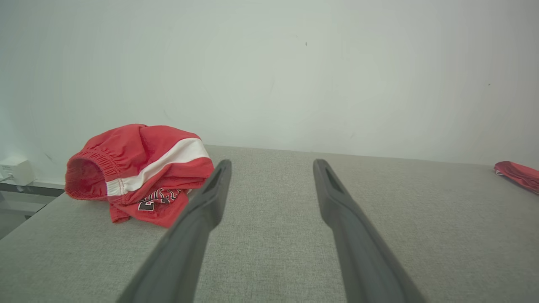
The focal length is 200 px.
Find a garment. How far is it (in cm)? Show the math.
Pixel: (141, 163)
Edges: (135, 217), (143, 125)
Apparent size = √((143 - 135)² + (217 - 125)²) = 92 px
Real size ≈ 12.2 cm
Distance from the camera = focal length × real size / apparent size = 200 × 12.2 / 92 = 26.5 cm
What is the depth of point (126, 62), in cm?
56.4
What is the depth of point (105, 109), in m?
0.620
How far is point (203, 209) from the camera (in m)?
0.077
